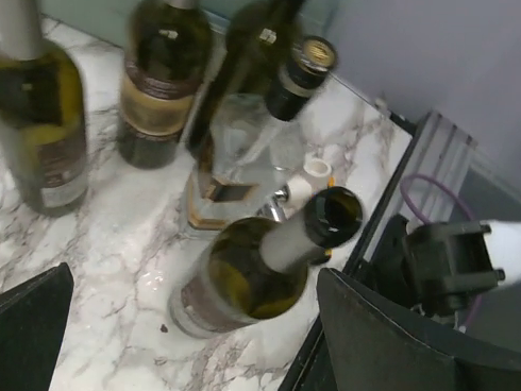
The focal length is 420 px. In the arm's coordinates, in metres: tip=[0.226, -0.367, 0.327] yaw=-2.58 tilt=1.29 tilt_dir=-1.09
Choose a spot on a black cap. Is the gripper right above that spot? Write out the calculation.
Black cap: at (312, 60)
Spot straight below the gripper: (129, 358)
Error right in the picture ~ 0.073 m
Error up in the picture ~ 0.143 m
Picture right, in the arm's axes = (cos(yaw), sin(yaw)) = (cos(-2.58), sin(-2.58)) = (-0.846, -0.533)
Picture up, in the arm's axes = (-sin(yaw), cos(yaw)) = (0.533, -0.846)
Move = error right * picture right + error up * picture up = 0.073 * (-0.846, -0.533) + 0.143 * (0.533, -0.846) = (0.014, -0.160) m
New position = tip + move = (0.226, -0.367) + (0.014, -0.160) = (0.240, -0.527) m
Length of the move = sqrt(0.014**2 + (-0.160)**2) = 0.161 m
Lined up (within 0.02 m)? 0.161 >= 0.02, so no
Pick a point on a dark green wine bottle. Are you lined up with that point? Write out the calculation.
Dark green wine bottle: at (29, 77)
Spot straight below the gripper: (129, 358)
Error right in the picture ~ -0.092 m
Error up in the picture ~ 0.152 m
Picture right, in the arm's axes = (cos(yaw), sin(yaw)) = (cos(-2.58), sin(-2.58)) = (-0.846, -0.533)
Picture up, in the arm's axes = (-sin(yaw), cos(yaw)) = (0.533, -0.846)
Move = error right * picture right + error up * picture up = -0.092 * (-0.846, -0.533) + 0.152 * (0.533, -0.846) = (0.159, -0.080) m
New position = tip + move = (0.226, -0.367) + (0.159, -0.080) = (0.385, -0.447) m
Length of the move = sqrt(0.159**2 + (-0.080)**2) = 0.178 m
Lined up (within 0.02 m)? 0.178 >= 0.02, so no
